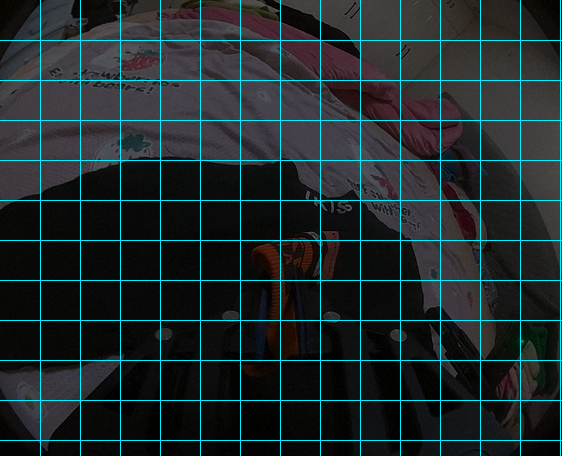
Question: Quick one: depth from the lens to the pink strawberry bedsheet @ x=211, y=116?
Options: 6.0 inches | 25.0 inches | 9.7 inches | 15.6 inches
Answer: 9.7 inches

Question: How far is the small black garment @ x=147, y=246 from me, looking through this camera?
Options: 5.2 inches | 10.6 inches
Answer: 5.2 inches

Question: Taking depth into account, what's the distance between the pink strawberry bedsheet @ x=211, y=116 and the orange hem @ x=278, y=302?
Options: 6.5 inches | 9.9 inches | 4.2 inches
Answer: 9.9 inches

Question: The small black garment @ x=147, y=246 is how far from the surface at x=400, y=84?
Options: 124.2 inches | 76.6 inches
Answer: 124.2 inches

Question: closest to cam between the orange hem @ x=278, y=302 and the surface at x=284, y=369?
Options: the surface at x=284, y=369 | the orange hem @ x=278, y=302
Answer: the orange hem @ x=278, y=302

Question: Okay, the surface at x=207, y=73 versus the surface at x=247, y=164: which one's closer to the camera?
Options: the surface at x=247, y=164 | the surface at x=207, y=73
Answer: the surface at x=247, y=164

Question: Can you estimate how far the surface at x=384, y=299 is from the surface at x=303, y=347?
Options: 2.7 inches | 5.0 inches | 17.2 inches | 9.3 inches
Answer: 9.3 inches

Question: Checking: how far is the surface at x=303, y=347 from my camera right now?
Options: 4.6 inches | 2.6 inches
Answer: 2.6 inches

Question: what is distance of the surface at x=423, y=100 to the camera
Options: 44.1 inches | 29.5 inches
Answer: 44.1 inches

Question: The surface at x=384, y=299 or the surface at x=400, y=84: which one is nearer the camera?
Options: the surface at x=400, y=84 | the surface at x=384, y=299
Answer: the surface at x=384, y=299

